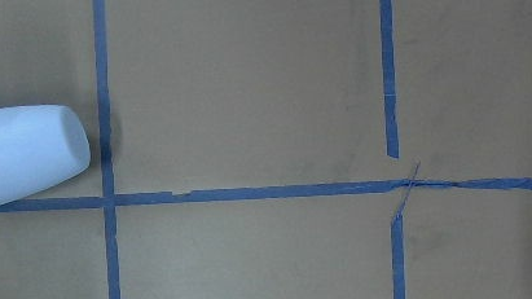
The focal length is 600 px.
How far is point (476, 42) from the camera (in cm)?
49.8
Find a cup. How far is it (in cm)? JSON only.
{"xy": [7, 159], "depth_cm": 45.1}
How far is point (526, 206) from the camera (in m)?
0.507
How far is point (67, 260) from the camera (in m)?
0.514
